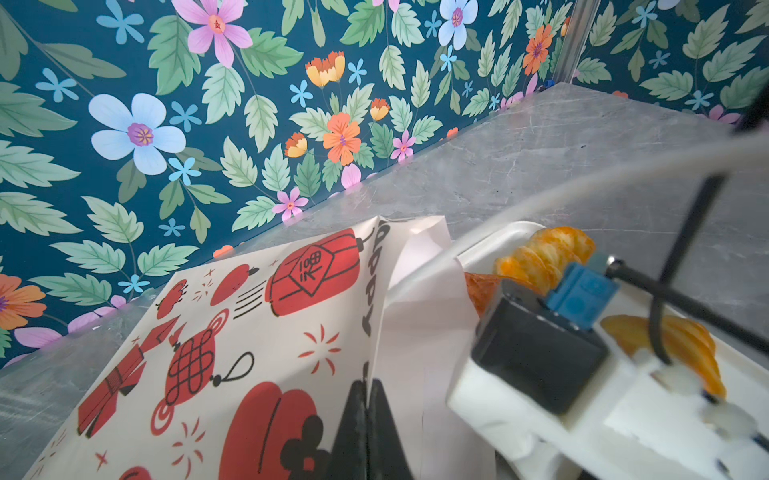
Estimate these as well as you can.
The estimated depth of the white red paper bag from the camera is 0.14 m.
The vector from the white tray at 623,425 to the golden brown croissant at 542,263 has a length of 0.23 m.
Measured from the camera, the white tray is 0.08 m away.
